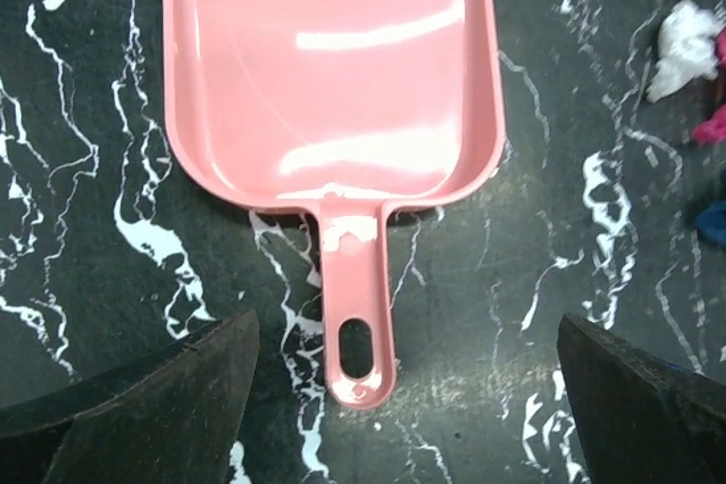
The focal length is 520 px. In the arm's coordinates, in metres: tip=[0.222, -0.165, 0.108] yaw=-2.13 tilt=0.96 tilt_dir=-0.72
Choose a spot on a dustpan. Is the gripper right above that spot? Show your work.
Dustpan: at (333, 88)
Spot straight below the gripper: (375, 318)
Gap right in the picture: about -0.016 m
Gap up in the picture: about 0.103 m
Picture right, in the arm's axes = (cos(yaw), sin(yaw)) = (cos(-2.13), sin(-2.13)) = (-0.531, -0.848)
Picture up, in the arm's axes = (-sin(yaw), cos(yaw)) = (0.848, -0.531)
Move = gap right * picture right + gap up * picture up = -0.016 * (-0.531, -0.848) + 0.103 * (0.848, -0.531) = (0.096, -0.041) m
Target = tip + move = (0.222, -0.165) + (0.096, -0.041) = (0.318, -0.206) m
Distance to move = sqrt(0.096^2 + (-0.041)^2) = 0.104 m
Lined up (within 0.02 m)? 0.104 >= 0.02, so no
